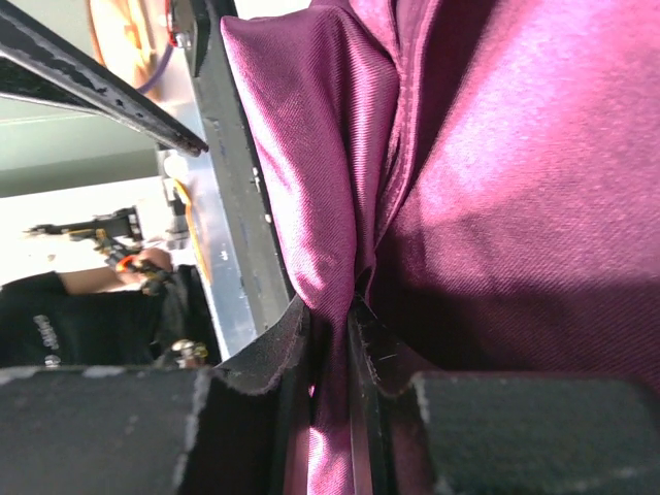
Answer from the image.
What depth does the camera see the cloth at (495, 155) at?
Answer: 85 mm
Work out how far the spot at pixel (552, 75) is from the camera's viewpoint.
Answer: 70 mm
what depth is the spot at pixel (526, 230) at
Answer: 82 mm
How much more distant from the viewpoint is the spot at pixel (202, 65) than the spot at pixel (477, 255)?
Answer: 212 mm
